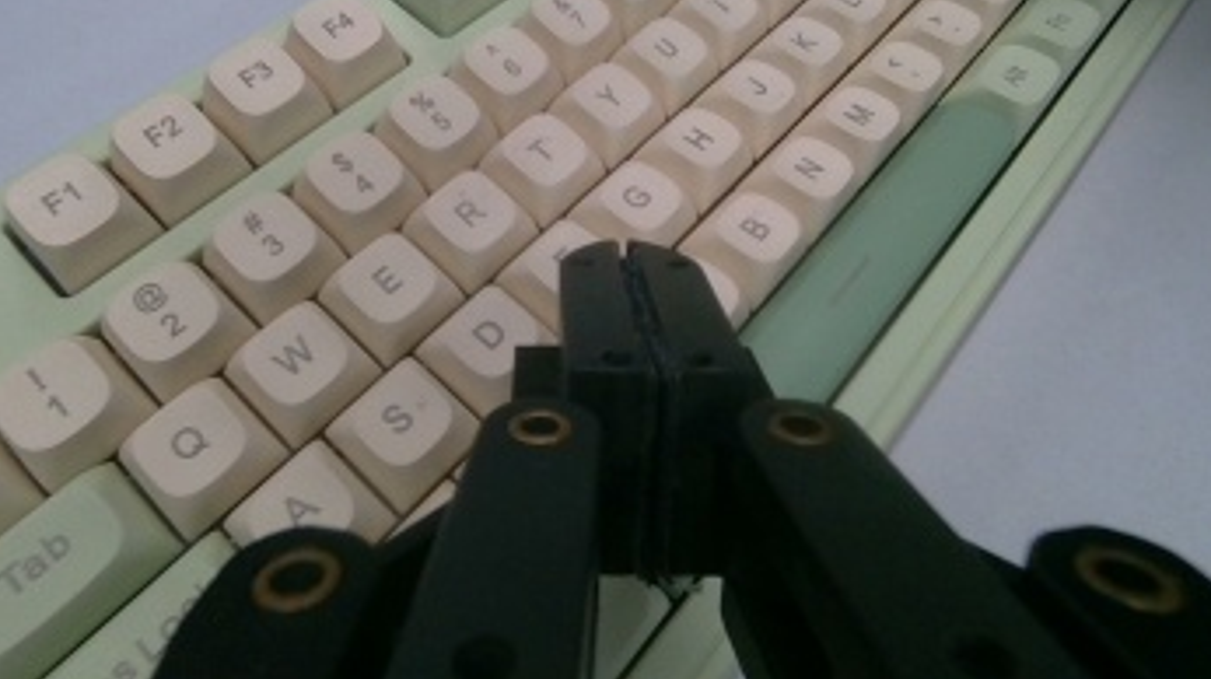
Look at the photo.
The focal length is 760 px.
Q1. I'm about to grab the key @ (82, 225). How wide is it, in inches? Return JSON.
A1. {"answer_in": 0.7}

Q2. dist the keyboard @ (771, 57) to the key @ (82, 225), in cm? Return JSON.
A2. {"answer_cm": 13.4}

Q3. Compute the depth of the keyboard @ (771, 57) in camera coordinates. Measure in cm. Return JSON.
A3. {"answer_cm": 16.0}

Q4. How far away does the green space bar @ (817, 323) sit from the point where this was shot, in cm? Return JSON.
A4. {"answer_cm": 12.8}

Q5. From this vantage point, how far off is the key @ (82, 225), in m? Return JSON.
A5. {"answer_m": 0.122}

